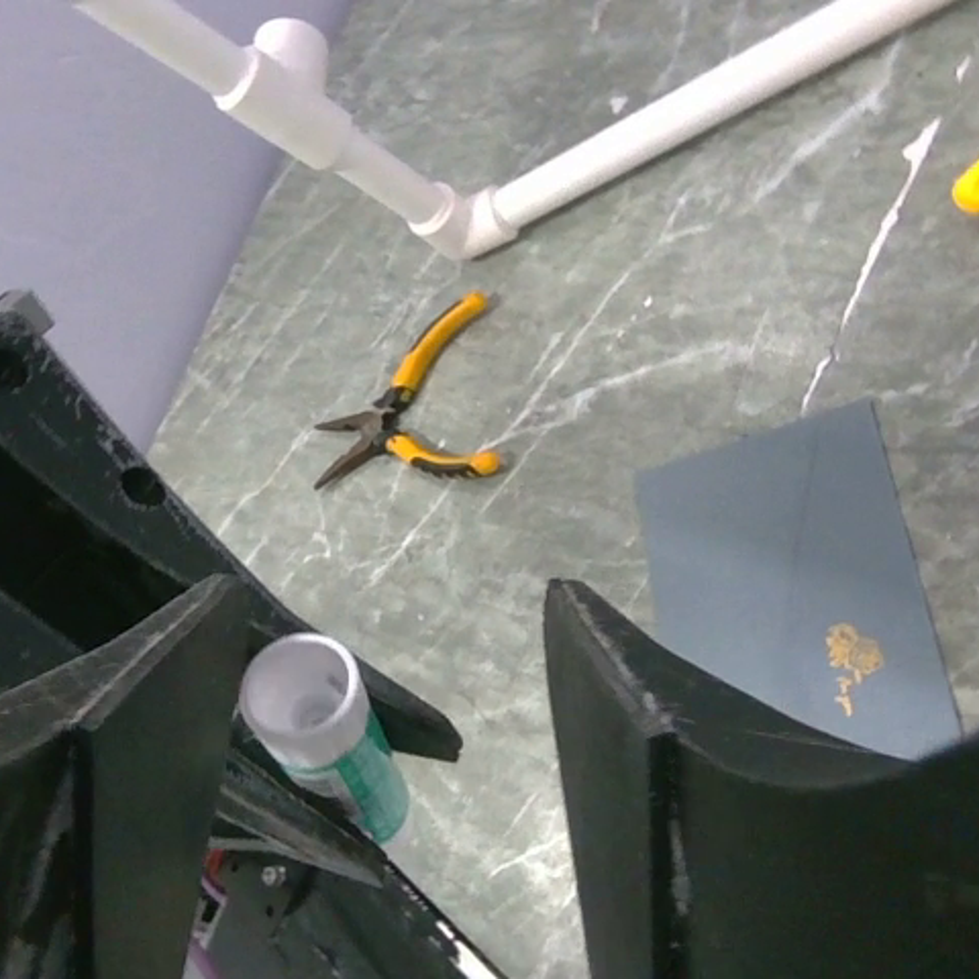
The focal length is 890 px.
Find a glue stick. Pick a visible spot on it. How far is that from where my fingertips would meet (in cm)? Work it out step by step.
Where the fingertips would meet: at (395, 597), depth ≈ 14.9 cm
Glue stick: at (308, 714), depth ≈ 15.7 cm
Forward = object depth - fingertip depth = 15.7 - 14.9 = 0.8 cm
Right of the fingertips ≈ -1.6 cm
Down from the fingertips ≈ 2.2 cm
Straight-line distance = √(forward² + right² + down²) = √(0.8² + (-1.6)² + 2.2²) = 2.8 cm
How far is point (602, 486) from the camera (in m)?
0.45
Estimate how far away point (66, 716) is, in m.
0.09
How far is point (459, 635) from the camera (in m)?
0.48
